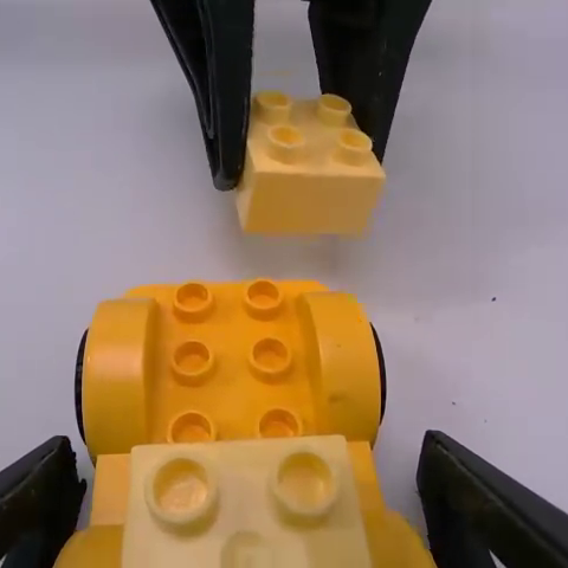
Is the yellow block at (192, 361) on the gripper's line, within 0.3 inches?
no
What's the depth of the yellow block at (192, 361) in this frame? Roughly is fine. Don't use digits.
four inches
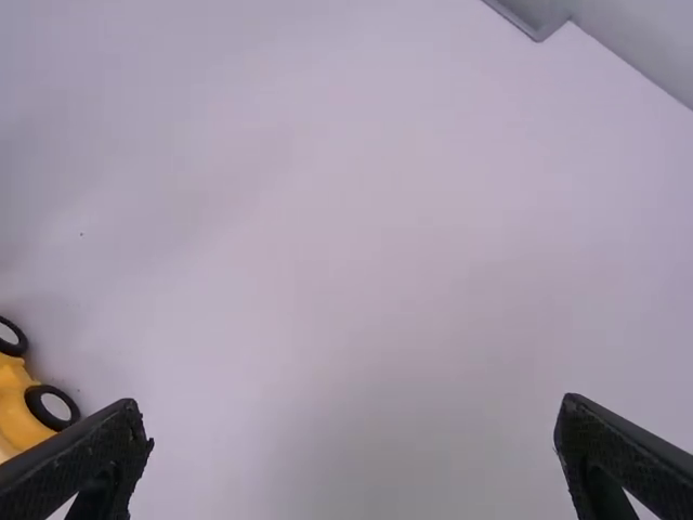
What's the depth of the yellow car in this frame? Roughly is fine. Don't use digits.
seven inches
